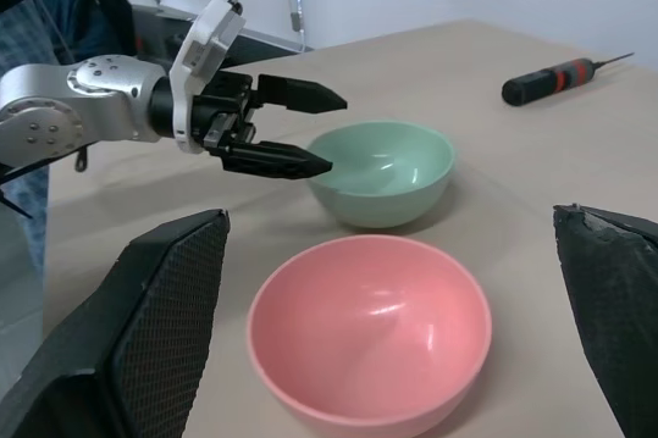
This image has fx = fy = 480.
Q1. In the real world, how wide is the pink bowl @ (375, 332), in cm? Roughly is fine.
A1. The pink bowl @ (375, 332) measures 12cm across.

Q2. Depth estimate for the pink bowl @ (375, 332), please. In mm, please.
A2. Looking through the camera, the pink bowl @ (375, 332) is about 303mm away.

